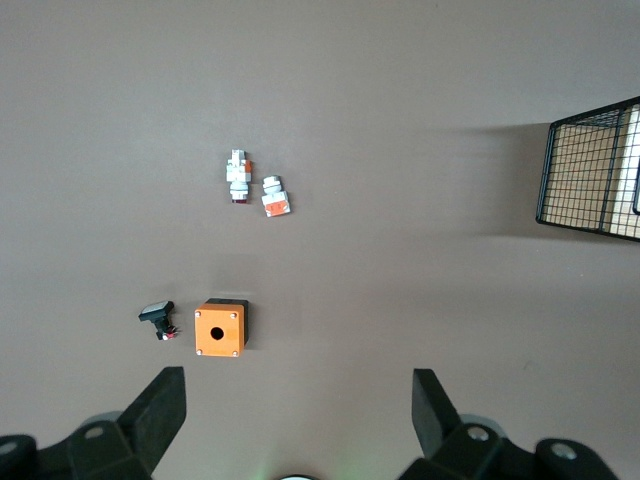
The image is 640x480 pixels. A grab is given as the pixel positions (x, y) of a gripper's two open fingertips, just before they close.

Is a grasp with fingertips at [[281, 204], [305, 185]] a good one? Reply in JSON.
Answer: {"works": false, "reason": "finger_hits_object"}

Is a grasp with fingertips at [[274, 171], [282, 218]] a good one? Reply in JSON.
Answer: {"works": true}

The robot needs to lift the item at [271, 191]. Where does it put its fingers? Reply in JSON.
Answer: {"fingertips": [[259, 200], [292, 190]]}

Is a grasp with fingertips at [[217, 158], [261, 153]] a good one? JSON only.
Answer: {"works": true}

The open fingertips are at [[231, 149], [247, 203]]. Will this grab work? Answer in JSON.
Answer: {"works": true}

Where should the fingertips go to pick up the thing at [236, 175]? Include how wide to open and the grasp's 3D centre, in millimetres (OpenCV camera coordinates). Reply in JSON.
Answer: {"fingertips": [[224, 176], [256, 176]], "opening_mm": 53, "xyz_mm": [-134, -110, 631]}

